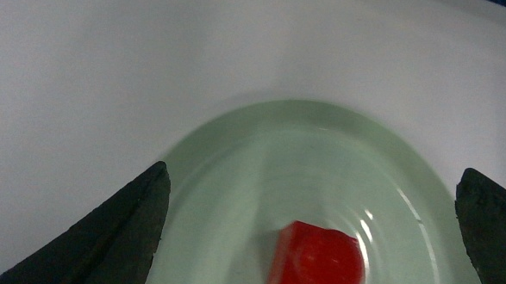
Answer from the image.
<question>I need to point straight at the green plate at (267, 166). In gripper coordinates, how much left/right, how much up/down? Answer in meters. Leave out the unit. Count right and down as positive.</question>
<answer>[-0.019, 0.061]</answer>
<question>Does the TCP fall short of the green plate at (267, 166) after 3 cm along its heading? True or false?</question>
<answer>true</answer>
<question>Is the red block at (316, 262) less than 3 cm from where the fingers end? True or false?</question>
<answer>false</answer>
